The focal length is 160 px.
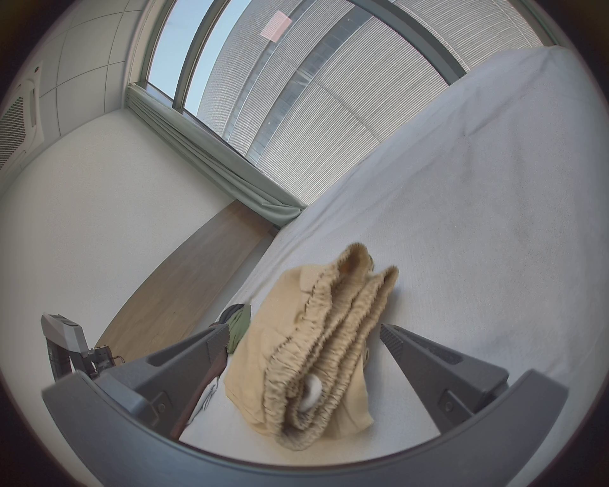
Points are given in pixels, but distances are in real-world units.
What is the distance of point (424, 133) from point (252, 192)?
113.3 cm

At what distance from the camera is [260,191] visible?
120.6cm

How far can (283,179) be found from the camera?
120.9 centimetres

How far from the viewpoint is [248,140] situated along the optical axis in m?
1.099

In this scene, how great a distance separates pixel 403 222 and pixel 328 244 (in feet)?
0.603

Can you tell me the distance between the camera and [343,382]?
84mm

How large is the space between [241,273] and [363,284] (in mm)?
1079

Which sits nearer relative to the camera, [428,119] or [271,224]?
[428,119]

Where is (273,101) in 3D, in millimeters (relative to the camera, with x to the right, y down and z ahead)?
(-200, -946, 868)

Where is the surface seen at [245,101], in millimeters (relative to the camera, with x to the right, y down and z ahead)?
(-413, -1019, 909)

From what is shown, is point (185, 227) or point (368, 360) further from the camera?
point (185, 227)

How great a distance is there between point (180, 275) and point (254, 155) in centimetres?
99.9

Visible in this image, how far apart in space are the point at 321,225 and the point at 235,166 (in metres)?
0.976

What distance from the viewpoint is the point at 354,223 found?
1.076 ft

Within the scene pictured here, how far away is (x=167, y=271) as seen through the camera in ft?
2.632

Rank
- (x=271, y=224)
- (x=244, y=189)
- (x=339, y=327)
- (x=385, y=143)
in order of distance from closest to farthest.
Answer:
1. (x=339, y=327)
2. (x=385, y=143)
3. (x=244, y=189)
4. (x=271, y=224)

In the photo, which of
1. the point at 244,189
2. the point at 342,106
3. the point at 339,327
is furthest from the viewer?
the point at 244,189

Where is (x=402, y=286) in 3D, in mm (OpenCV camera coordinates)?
(92, 39, 136)

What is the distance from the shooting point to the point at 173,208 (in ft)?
3.292

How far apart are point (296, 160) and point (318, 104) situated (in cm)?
40.1

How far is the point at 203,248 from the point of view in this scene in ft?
3.281

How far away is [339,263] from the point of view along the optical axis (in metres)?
0.125

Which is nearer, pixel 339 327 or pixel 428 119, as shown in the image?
pixel 339 327
